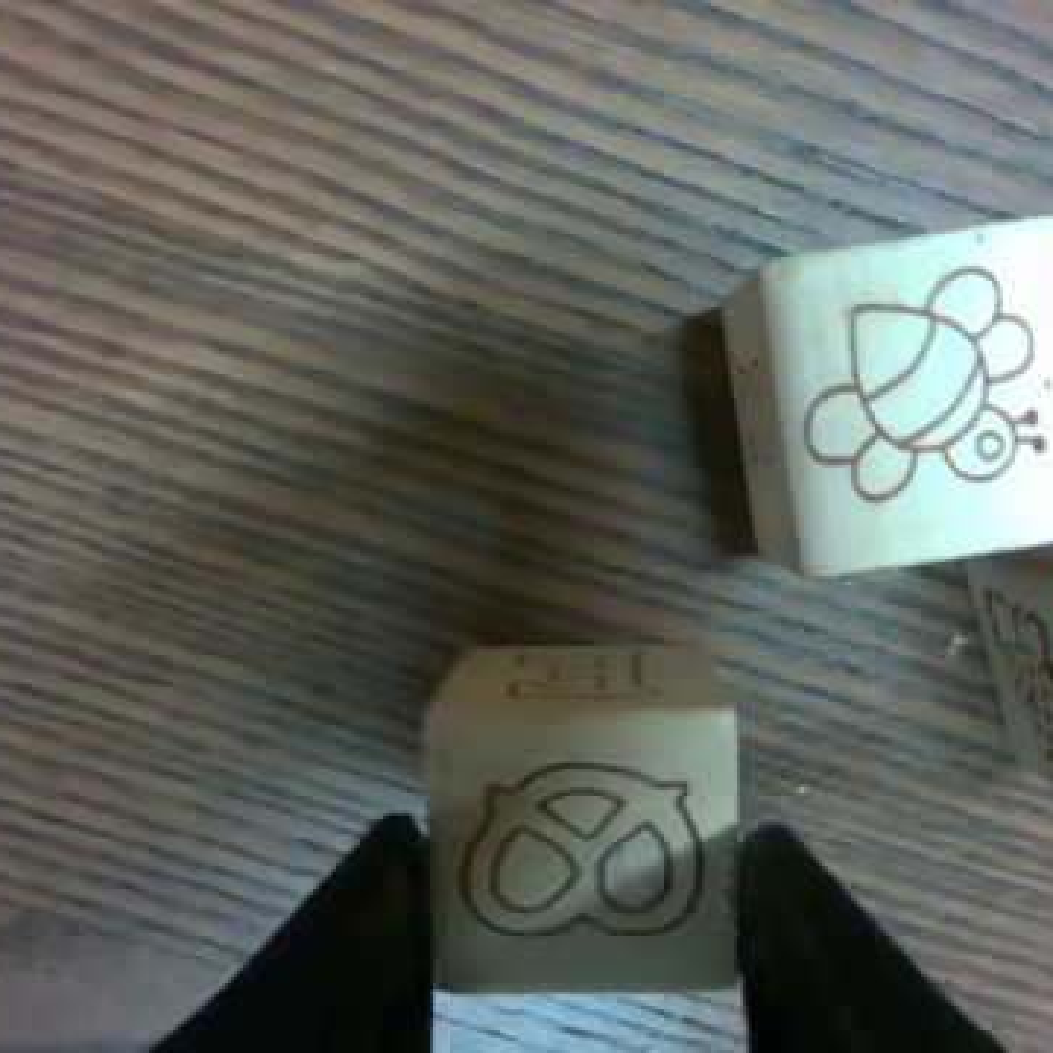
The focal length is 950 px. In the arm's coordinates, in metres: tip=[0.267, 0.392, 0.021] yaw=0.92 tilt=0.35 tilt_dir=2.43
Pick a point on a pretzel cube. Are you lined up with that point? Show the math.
Pretzel cube: at (580, 843)
Going straight down, the gripper lands at: (606, 870)
Offset right in the picture: about -0.002 m
Offset up in the picture: about 0.006 m
Picture right, in the arm's axes = (cos(yaw), sin(yaw)) = (cos(0.92), sin(0.92)) = (0.606, 0.796)
Picture up, in the arm's axes = (-sin(yaw), cos(yaw)) = (-0.796, 0.606)
Move = offset right * picture right + offset up * picture up = -0.002 * (0.606, 0.796) + 0.006 * (-0.796, 0.606) = (-0.006, 0.002) m
Goal = tip + move = (0.267, 0.392) + (-0.006, 0.002) = (0.261, 0.394) m
Distance to move = sqrt((-0.006)^2 + 0.002^2) = 0.006 m
Lined up (within 0.02 m)? 0.006 < 0.02, so yes
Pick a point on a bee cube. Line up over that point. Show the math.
Bee cube: at (916, 396)
Going straight down, the gripper lands at: (606, 870)
Offset right in the picture: about 0.028 m
Offset up in the picture: about 0.047 m
Picture right, in the arm's axes = (cos(yaw), sin(yaw)) = (cos(0.92), sin(0.92)) = (0.606, 0.796)
Picture up, in the arm's axes = (-sin(yaw), cos(yaw)) = (-0.796, 0.606)
Move = offset right * picture right + offset up * picture up = 0.028 * (0.606, 0.796) + 0.047 * (-0.796, 0.606) = (-0.020, 0.051) m
Goal = tip + move = (0.267, 0.392) + (-0.020, 0.051) = (0.247, 0.443) m
Distance to move = sqrt((-0.020)^2 + 0.051^2) = 0.055 m
Lined up already (within 0.02 m)? 0.055 >= 0.02, so no
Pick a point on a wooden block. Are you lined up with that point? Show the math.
Wooden block: at (1013, 504)
Going straight down, the gripper lands at: (606, 870)
Offset right in the picture: about 0.037 m
Offset up in the picture: about 0.037 m
Picture right, in the arm's axes = (cos(yaw), sin(yaw)) = (cos(0.92), sin(0.92)) = (0.606, 0.796)
Picture up, in the arm's axes = (-sin(yaw), cos(yaw)) = (-0.796, 0.606)
Move = offset right * picture right + offset up * picture up = 0.037 * (0.606, 0.796) + 0.037 * (-0.796, 0.606) = (-0.007, 0.052) m
Goal = tip + move = (0.267, 0.392) + (-0.007, 0.052) = (0.260, 0.444) m
Distance to move = sqrt((-0.007)^2 + 0.052^2) = 0.052 m
Lined up (within 0.02 m)? 0.052 >= 0.02, so no
